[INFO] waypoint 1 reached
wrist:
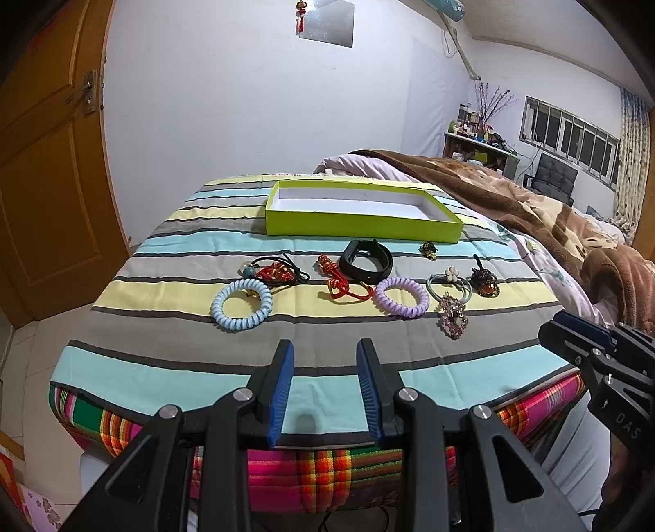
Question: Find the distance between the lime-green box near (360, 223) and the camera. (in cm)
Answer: 31.0cm.

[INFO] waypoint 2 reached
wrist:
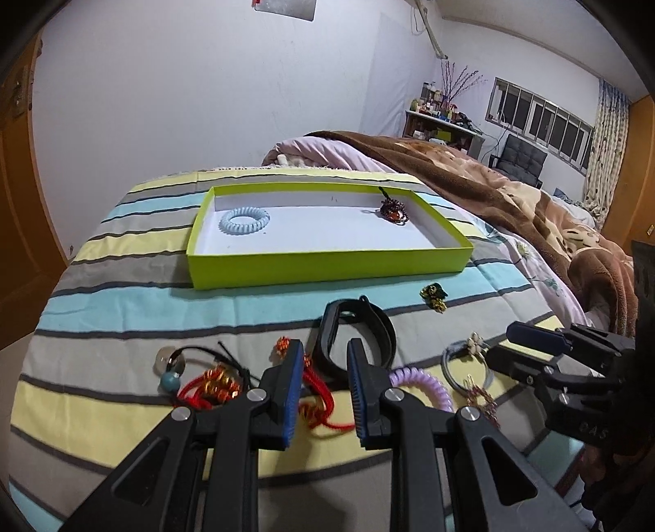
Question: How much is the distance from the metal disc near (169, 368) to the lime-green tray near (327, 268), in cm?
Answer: 13.9cm.

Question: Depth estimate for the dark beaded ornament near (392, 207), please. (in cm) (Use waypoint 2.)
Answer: 31.8cm.

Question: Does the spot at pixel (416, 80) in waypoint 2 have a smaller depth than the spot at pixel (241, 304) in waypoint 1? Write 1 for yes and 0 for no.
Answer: 0

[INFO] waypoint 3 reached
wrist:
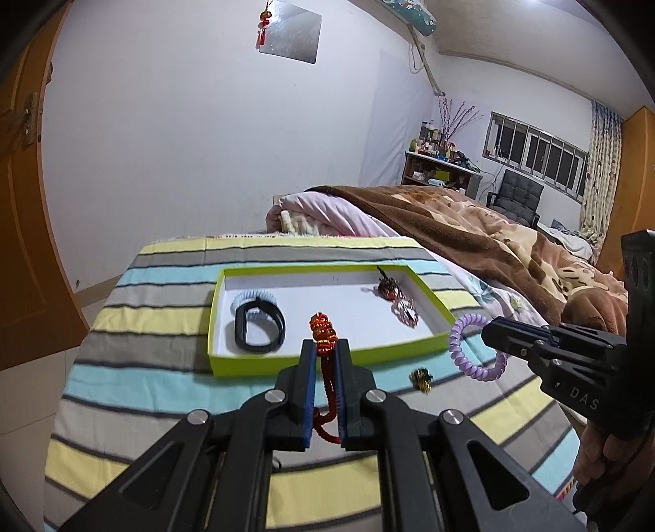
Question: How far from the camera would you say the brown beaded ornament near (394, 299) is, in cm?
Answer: 35.1cm.

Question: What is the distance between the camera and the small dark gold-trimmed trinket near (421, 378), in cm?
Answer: 23.5cm.

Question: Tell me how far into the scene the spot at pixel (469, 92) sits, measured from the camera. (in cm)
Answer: 173.0cm.

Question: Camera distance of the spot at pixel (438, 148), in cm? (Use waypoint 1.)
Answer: 205.5cm.

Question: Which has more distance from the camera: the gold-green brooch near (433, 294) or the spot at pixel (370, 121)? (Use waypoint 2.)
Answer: The spot at pixel (370, 121).

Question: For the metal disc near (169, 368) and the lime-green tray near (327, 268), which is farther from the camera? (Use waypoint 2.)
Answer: The lime-green tray.

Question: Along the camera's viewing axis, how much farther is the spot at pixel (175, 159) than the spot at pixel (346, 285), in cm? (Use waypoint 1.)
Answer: 78.5cm.

